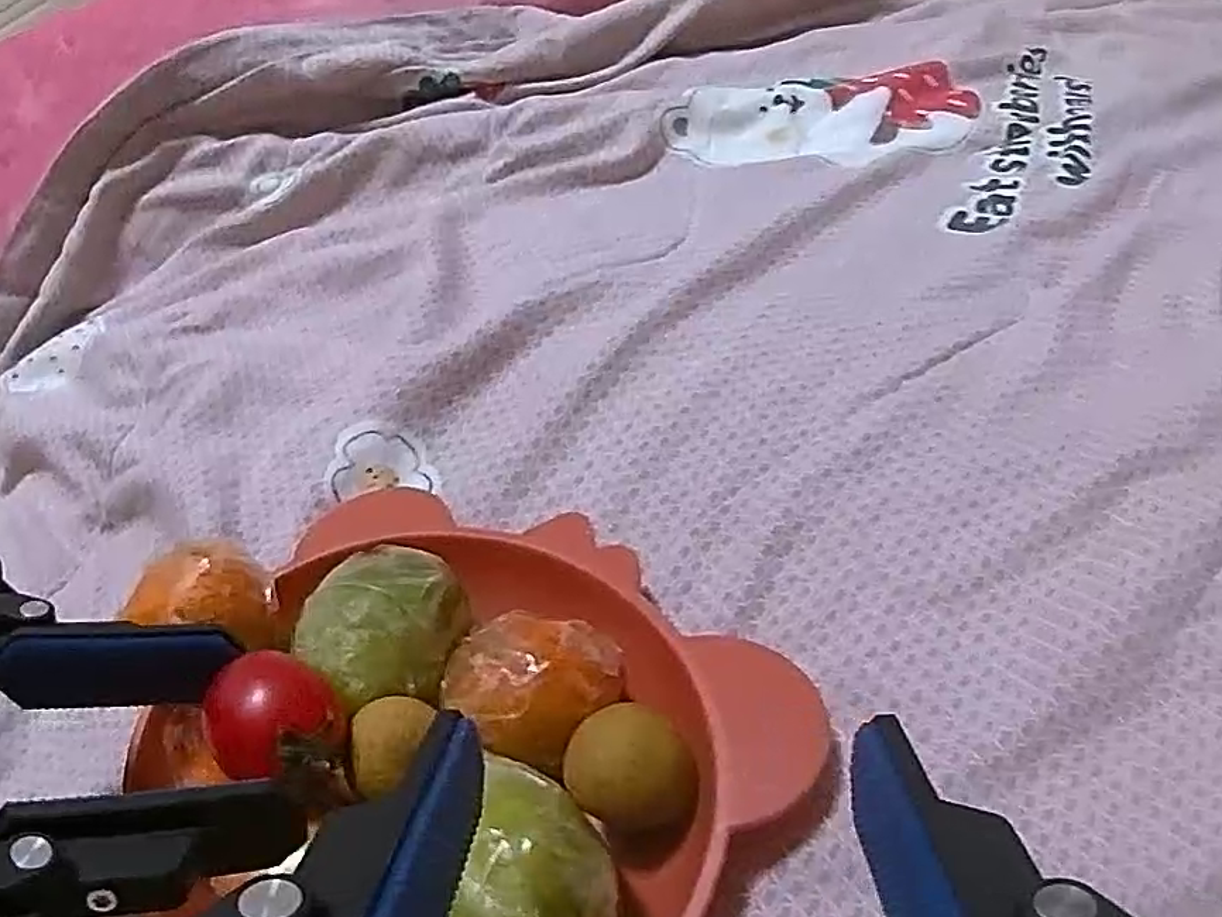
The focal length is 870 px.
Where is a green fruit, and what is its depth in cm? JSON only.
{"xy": [631, 772], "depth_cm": 16.3}
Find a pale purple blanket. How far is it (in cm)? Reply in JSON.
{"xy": [1085, 357], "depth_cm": 24.1}
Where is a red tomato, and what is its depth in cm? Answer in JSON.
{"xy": [263, 701], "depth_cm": 15.1}
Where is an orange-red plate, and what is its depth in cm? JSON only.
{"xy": [757, 727], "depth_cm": 17.0}
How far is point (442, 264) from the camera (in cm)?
30.4
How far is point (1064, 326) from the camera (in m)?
0.25
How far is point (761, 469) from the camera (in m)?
0.23
